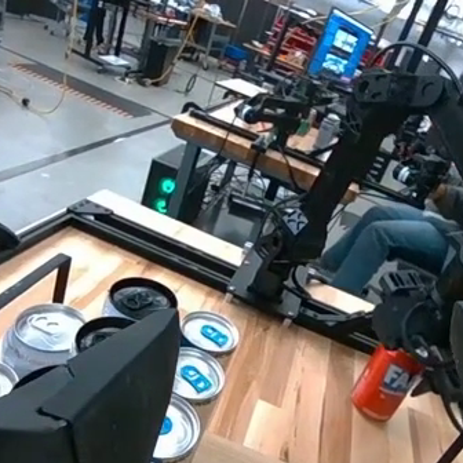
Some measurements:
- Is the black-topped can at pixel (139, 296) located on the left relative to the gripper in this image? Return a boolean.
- true
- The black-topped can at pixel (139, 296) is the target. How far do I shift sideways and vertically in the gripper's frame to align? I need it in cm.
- left 11.1 cm / down 10.0 cm
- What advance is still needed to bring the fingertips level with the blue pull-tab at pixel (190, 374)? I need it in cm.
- 18.4 cm
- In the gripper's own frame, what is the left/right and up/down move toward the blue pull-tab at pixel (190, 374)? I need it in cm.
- left 6.6 cm / down 14.3 cm
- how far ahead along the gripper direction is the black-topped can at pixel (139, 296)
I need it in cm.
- 22.6 cm
